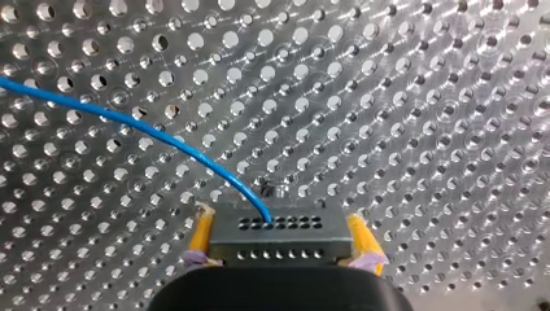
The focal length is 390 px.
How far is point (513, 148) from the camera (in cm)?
25.5
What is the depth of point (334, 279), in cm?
8.0
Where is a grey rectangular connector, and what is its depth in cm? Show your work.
Pixel: (286, 249)
Edges: (208, 235), (349, 235)
Size in pixels = 349 − 208 = 141 px
Real size ≈ 4.2 cm
Depth = focal length × real size ÷ size in pixels = 390 × 4.2 ÷ 141 = 11.6 cm
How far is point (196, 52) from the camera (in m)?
0.23
